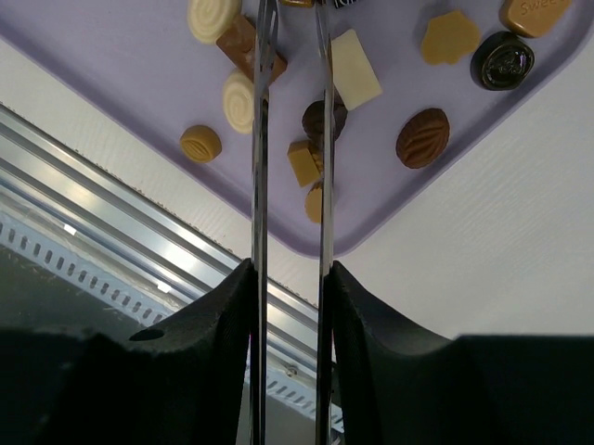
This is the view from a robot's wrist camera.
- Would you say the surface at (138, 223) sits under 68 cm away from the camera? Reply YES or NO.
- YES.
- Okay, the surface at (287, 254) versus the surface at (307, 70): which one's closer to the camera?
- The surface at (307, 70).
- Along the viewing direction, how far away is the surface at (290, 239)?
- 26.3 cm.
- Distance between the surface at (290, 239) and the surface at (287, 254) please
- 2.3 cm.
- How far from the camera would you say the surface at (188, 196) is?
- 26.6 cm.
